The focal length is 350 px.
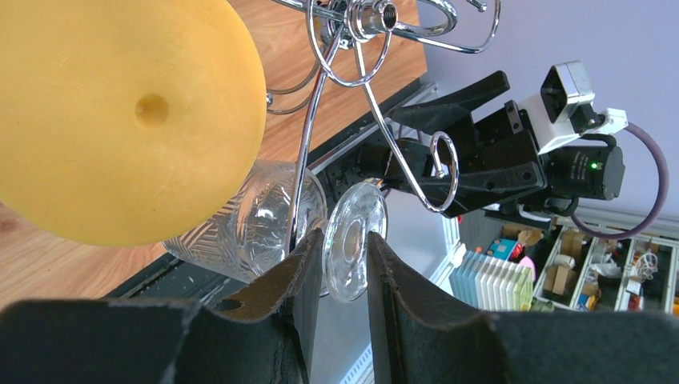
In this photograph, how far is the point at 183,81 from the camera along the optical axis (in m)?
0.095

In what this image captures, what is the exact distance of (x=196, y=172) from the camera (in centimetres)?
10.5

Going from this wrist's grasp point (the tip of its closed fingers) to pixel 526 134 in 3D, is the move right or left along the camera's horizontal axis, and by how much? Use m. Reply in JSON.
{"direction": "right", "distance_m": 0.176}

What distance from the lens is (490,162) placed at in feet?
1.164

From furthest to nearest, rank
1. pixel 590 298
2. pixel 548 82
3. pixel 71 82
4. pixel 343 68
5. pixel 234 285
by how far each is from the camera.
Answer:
pixel 590 298 → pixel 343 68 → pixel 234 285 → pixel 548 82 → pixel 71 82

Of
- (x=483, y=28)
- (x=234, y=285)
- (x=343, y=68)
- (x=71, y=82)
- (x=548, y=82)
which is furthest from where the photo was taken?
(x=483, y=28)

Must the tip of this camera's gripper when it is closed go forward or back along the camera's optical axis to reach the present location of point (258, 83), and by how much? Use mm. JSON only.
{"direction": "back", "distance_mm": 37}

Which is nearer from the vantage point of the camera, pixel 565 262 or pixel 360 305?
pixel 360 305

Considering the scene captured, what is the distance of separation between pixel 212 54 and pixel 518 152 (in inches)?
12.38

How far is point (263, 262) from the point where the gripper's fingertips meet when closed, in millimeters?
57

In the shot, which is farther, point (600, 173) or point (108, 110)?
point (600, 173)

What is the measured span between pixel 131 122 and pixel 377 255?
7.9 centimetres

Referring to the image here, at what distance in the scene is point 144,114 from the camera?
91 millimetres

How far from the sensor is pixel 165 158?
9.8 centimetres

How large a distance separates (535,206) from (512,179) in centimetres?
15.3

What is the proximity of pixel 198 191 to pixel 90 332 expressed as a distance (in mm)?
79

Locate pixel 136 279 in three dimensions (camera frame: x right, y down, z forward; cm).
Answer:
(-25.0, 10.1, 41.0)

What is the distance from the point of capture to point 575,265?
4071 millimetres

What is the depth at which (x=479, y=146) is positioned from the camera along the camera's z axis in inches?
14.73

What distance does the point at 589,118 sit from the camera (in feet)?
0.965

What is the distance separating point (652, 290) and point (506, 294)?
9.931 ft

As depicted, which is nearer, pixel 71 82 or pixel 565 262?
pixel 71 82

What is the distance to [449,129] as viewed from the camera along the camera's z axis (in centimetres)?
39.2

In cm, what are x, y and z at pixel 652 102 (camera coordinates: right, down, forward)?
(52.8, -16.0, 58.8)

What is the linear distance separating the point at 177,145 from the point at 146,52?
0.083ft

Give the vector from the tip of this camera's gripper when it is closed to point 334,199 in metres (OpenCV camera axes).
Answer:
(-0.020, -0.009, 0.485)

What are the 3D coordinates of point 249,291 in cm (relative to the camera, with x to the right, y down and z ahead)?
(-2.3, 2.3, 8.2)
